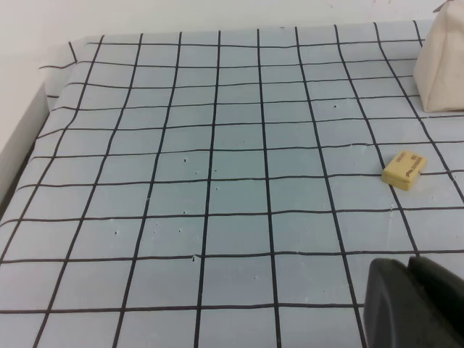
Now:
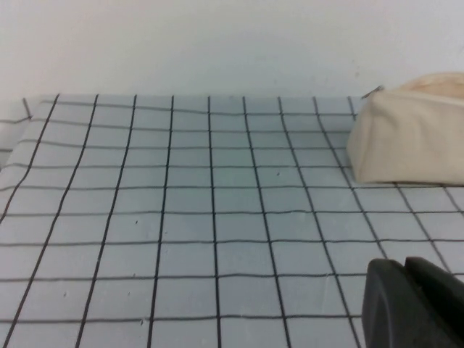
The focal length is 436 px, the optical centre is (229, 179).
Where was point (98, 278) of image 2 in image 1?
[148, 217]
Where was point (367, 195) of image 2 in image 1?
[436, 124]
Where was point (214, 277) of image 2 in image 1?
[266, 214]
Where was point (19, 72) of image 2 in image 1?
[62, 14]
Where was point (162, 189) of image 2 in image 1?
[210, 127]
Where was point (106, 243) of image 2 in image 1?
[155, 182]
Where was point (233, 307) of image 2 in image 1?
[287, 244]
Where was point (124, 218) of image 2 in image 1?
[172, 157]
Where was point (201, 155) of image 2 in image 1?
[251, 91]
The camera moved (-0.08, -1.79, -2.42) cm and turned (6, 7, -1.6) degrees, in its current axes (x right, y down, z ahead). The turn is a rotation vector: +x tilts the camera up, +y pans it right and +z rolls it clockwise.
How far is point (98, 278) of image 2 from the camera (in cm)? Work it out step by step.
In image 1: (148, 217)
Lens distortion: small
Without the rotation = (148, 217) rotated by (-6, -7, 1.6) degrees = (88, 262)
Shift in y = 262 - 278 = -16 px
Pixels from centre = 262 - 179 = 83 px
Depth = (focal length * move down - pixels from centre * move ahead) / shift = (436 * (-1.79) - 83 * (-2.42)) / (-16) = (-780.44 - (-200.86)) / (-16) = -579.58 / (-16) = 36.2 cm
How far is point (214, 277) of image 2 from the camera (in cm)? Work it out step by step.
In image 1: (266, 214)
Lens distortion: small
Without the rotation = (266, 214) rotated by (-6, -7, 1.6) degrees = (211, 261)
Shift in y = 261 - 277 = -16 px
Pixels from centre = 261 - 179 = 82 px
Depth = (focal length * move down - pixels from centre * move ahead) / shift = (436 * (-1.79) - 82 * (-2.42)) / (-16) = (-780.44 - (-198.44)) / (-16) = -582 / (-16) = 36.4 cm
